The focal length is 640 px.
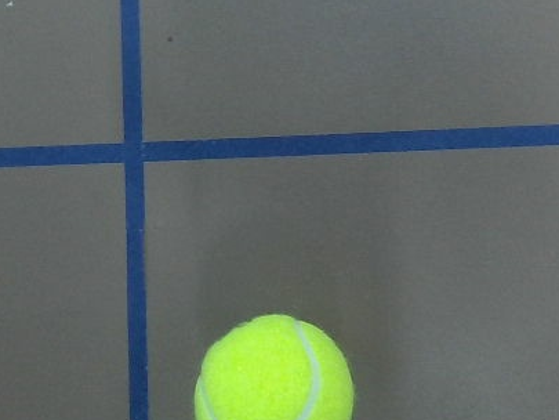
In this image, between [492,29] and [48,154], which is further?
[48,154]

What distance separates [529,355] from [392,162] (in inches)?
4.51

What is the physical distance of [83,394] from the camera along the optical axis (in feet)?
1.099

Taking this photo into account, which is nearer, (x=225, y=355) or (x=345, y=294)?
(x=225, y=355)

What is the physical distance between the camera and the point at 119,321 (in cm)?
33.2

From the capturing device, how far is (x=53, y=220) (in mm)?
335

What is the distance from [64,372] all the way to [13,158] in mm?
114

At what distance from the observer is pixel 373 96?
314mm

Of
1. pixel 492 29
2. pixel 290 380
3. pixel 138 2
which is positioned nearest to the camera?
pixel 290 380

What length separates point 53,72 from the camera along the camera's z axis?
33.3 cm

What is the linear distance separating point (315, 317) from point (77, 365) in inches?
4.90

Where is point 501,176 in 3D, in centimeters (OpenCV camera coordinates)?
(10.9, -1.7, 30.8)

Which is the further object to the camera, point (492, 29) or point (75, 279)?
point (75, 279)

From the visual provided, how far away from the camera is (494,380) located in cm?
31.1

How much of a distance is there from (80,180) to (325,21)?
0.491 feet

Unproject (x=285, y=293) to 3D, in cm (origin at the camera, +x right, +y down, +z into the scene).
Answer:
(0.3, 4.2, 32.2)

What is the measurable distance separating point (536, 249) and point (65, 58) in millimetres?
257

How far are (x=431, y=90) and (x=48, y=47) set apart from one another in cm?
19.9

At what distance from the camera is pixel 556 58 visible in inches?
11.91

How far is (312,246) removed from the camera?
0.319 metres

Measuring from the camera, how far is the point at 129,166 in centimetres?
32.9

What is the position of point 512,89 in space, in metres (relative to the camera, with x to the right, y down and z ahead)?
(0.114, -0.059, 0.305)

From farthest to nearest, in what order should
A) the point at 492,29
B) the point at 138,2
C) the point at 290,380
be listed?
the point at 138,2, the point at 492,29, the point at 290,380
